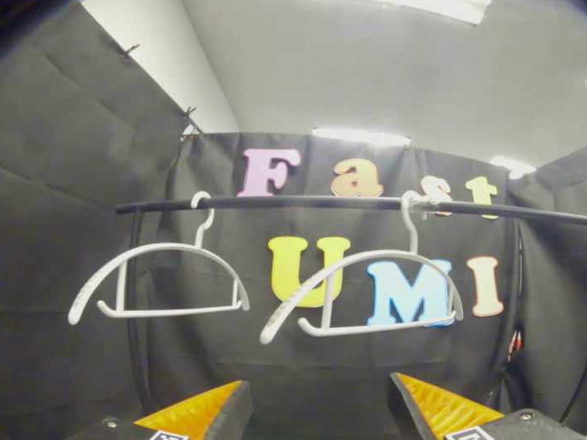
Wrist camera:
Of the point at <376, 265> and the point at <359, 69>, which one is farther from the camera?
the point at <359, 69>
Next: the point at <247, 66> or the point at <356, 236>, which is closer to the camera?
the point at <356, 236>
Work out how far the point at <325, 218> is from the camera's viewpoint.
108.9 cm
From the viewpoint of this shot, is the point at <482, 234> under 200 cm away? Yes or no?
yes
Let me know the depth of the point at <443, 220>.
101.4 cm
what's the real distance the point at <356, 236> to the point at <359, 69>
204.6 cm
